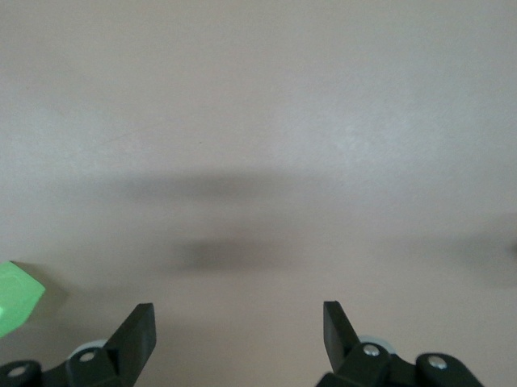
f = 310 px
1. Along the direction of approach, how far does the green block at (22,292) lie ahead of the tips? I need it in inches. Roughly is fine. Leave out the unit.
8
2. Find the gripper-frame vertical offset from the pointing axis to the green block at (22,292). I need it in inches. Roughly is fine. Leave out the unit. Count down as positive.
3
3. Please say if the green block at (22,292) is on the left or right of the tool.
left
